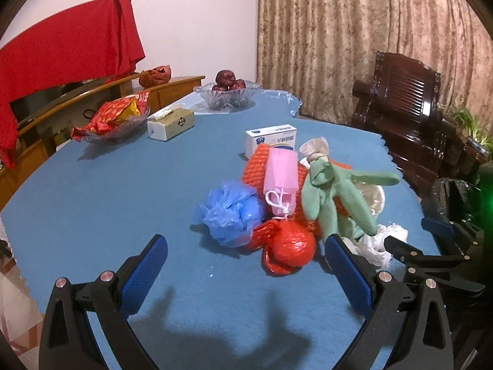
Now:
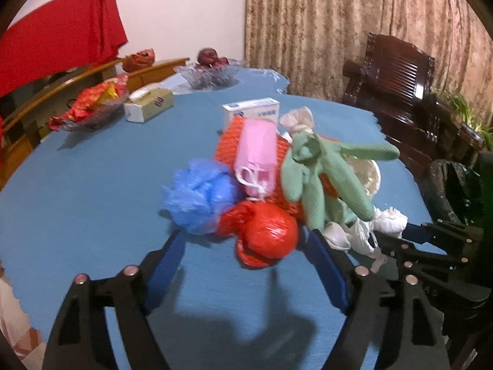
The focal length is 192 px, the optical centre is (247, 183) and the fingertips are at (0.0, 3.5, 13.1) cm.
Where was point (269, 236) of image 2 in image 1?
[293, 248]
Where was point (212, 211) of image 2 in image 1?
[245, 227]
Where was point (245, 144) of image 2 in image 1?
[271, 171]
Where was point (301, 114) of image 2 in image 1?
[318, 144]
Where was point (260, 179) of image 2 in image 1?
[284, 201]
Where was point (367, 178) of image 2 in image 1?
[373, 200]
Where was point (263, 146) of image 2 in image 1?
[287, 172]
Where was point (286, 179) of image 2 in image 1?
[305, 201]
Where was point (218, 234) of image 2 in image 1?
[249, 247]
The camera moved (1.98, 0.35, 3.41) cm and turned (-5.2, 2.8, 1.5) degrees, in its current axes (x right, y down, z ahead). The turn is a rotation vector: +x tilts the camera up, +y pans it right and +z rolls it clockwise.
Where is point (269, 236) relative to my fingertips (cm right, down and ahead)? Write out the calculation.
Same point in image 1: (293, 248)
Lens distortion: too large to triangulate
Estimated depth ~ 15.1 cm
Right of the camera = (x - centre x) * depth / focal length = (269 - 247) * 15.1 / 192 = 1.7 cm
Down from the camera = (y - centre y) * depth / focal length = (236 - 183) * 15.1 / 192 = 4.2 cm
Offset = (right, down, depth) - fingertips = (1.7, 4.2, 15.1) - (0.0, 3.5, 13.1) = (1.7, 0.7, 2.0) cm
Would the fingertips close on that exact spot? no
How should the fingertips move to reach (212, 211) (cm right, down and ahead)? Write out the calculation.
Same point in image 1: (245, 227)
Lens distortion: small
Without the rotation = (245, 227) rotated by (5.2, -2.8, -1.5) degrees = (237, 209)
Disparity in x = 237 - 212 = 25 px
Pixels from centre = 237 - 247 = -10 px
Depth = (focal length * move right - pixels from centre * move ahead) / disparity = (192 * 1.98 - (-10) * 3.41) / 25 = (380.16 - (-34.1)) / 25 = 414.26 / 25 = 16.6 cm
Right of the camera = (x - centre x) * depth / focal length = (212 - 247) * 16.6 / 192 = -3.0 cm
Down from the camera = (y - centre y) * depth / focal length = (211 - 183) * 16.6 / 192 = 2.4 cm
Offset = (right, down, depth) - fingertips = (-3.0, 2.4, 16.6) - (0.0, 3.5, 13.1) = (-3.0, -1.1, 3.5) cm
Would the fingertips close on that exact spot? no
